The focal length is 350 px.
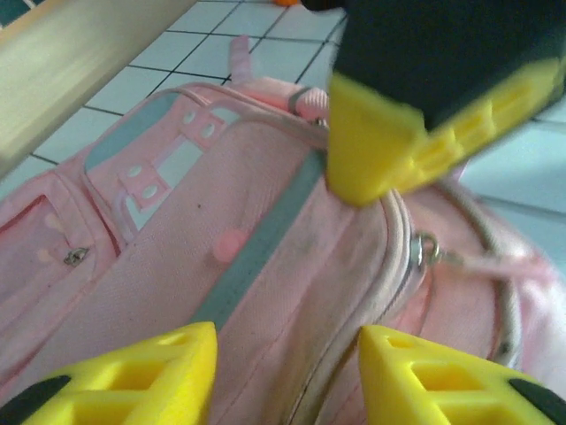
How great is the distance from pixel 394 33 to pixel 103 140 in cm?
28.2

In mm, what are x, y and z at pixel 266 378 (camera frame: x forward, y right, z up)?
(105, -4, -49)

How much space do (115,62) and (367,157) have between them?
23.26 inches

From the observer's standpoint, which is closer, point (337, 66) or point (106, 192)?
point (337, 66)

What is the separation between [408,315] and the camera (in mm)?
104

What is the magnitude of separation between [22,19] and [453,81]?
57.0 cm

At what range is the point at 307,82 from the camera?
42.3cm

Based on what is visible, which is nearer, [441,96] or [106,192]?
[441,96]

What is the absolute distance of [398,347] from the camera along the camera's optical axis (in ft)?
0.256

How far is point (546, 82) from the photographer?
0.302 feet

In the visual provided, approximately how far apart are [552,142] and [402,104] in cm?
29.6

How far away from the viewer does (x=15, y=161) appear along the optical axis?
0.464 m

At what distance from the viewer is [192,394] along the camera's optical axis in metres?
0.074

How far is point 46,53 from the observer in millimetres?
479

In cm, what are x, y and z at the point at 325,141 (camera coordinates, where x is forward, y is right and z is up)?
(13.9, 1.8, 2.9)

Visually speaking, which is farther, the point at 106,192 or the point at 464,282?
the point at 106,192

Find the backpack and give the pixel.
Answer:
[177,239]

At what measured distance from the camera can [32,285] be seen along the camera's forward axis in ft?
0.769
